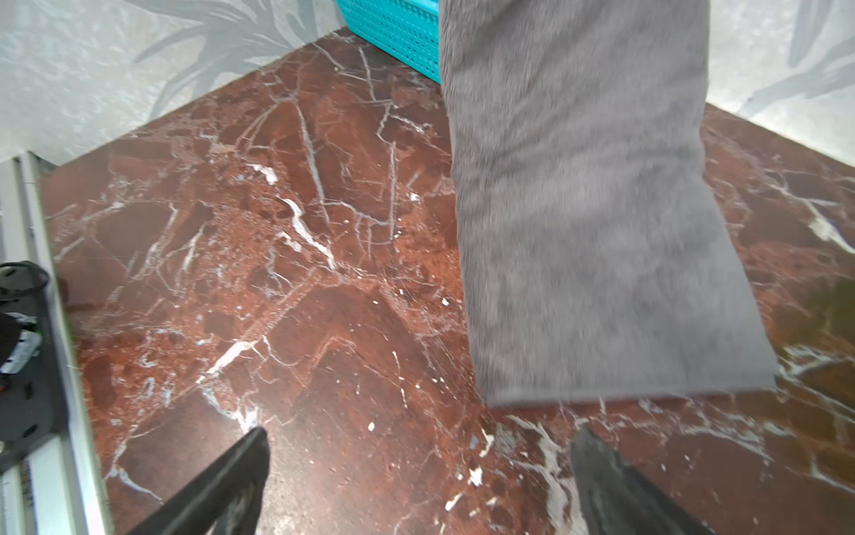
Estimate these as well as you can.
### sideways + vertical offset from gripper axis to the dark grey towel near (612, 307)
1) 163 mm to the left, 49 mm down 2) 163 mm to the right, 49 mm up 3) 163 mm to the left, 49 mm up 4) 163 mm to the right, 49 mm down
4

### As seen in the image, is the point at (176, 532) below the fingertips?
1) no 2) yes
2

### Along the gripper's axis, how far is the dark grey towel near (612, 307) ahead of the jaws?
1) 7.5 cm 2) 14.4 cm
2

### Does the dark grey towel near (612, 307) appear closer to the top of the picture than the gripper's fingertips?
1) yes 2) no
1

